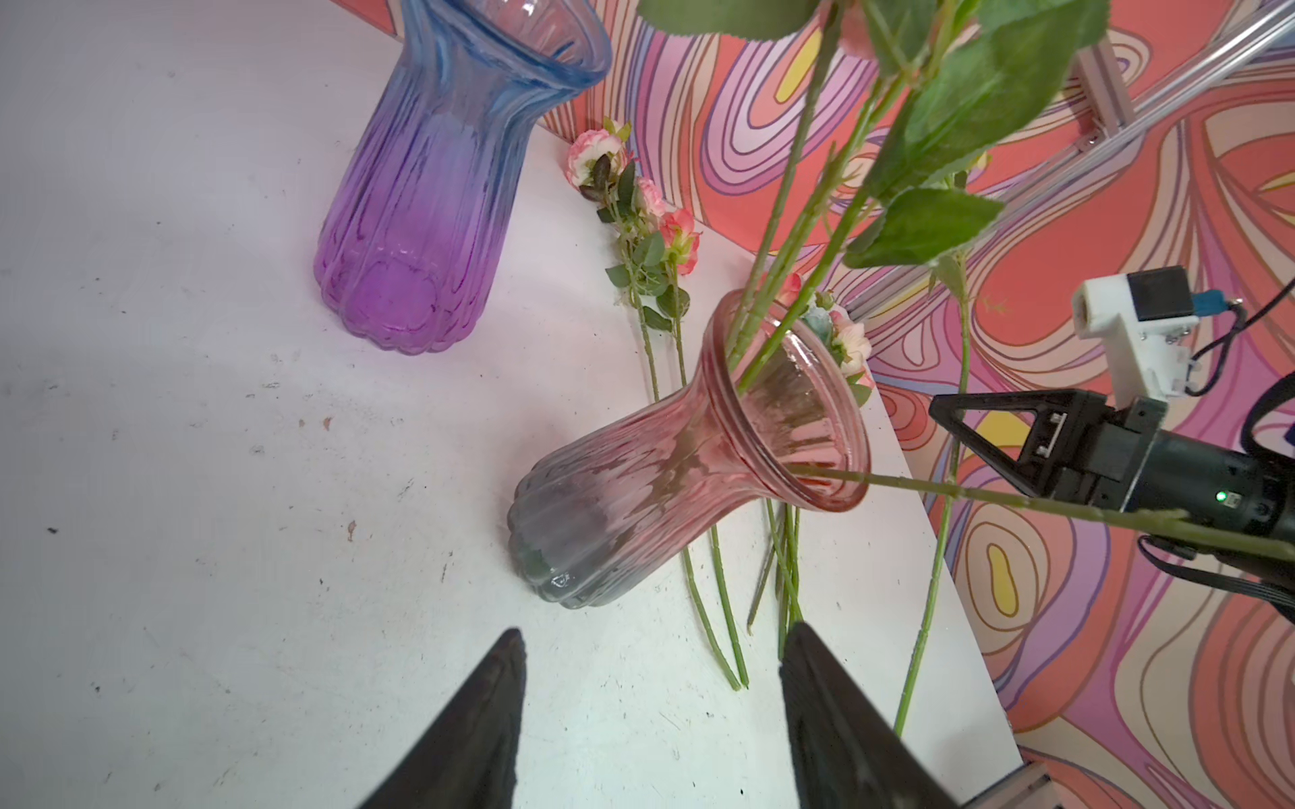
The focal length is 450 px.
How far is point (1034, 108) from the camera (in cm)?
12.4
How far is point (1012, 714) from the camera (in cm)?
64.0
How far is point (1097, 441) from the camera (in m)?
0.253
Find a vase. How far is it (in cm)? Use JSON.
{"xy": [631, 490], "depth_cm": 23.5}
